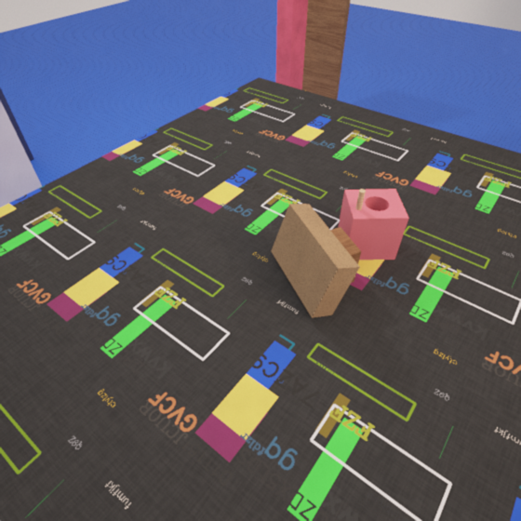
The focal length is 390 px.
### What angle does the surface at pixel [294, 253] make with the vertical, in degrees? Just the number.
18

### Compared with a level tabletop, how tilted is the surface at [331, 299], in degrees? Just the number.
90

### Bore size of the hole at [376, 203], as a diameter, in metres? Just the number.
0.033

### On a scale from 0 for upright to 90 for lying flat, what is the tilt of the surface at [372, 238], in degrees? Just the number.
0

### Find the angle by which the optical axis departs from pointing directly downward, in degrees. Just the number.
45

